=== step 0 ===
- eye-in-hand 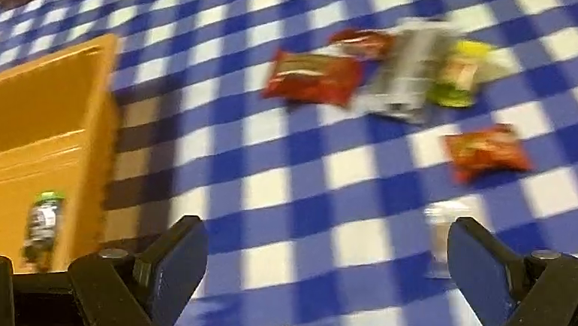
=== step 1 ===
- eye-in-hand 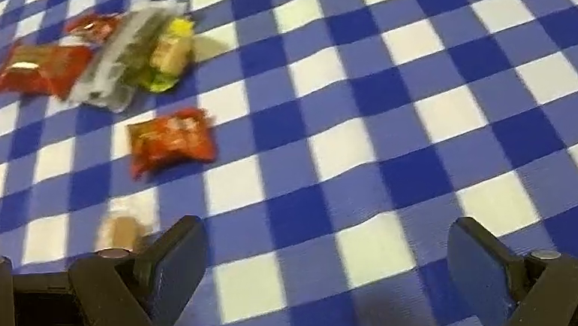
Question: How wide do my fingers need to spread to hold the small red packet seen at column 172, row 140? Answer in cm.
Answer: 2.6

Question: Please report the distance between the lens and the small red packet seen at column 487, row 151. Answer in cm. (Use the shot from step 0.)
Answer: 30.3

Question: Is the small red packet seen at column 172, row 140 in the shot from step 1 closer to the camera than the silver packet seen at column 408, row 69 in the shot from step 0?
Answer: yes

